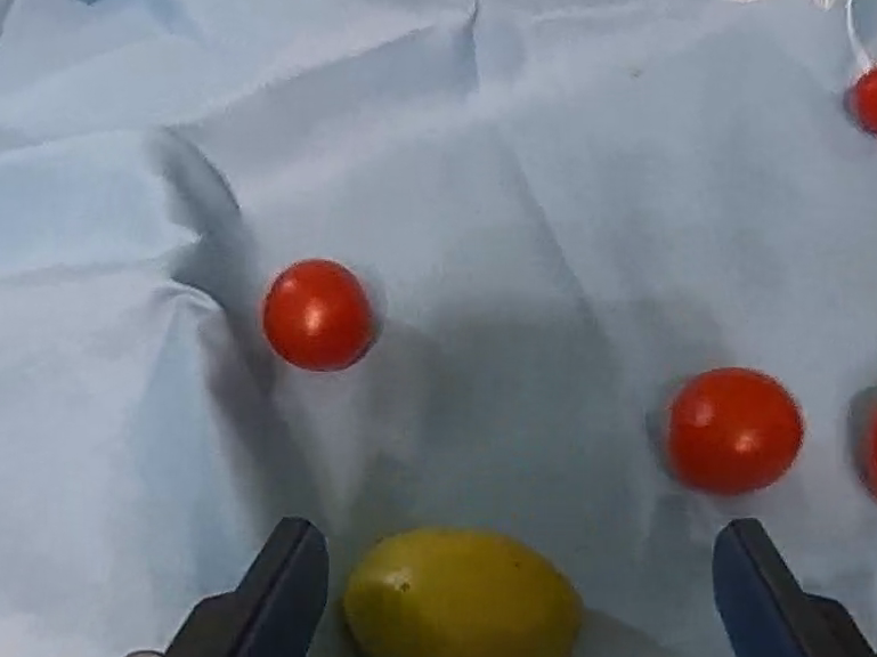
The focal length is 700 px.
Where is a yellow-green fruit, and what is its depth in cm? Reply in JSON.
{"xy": [456, 613], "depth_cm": 11.4}
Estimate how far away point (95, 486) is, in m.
0.147
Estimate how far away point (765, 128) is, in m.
0.215
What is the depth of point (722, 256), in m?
0.189
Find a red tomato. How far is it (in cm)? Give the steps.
Position in the image: (735, 422)
Edge pixels: (735, 367), (735, 494)
Size in the image = 494 - 367 = 127 px
Physical size ~ 2.7 cm
Depth = focal length * physical size / size in the image = 700 * 2.7 / 127 = 14.9 cm
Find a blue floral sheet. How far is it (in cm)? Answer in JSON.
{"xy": [519, 35], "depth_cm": 21.9}
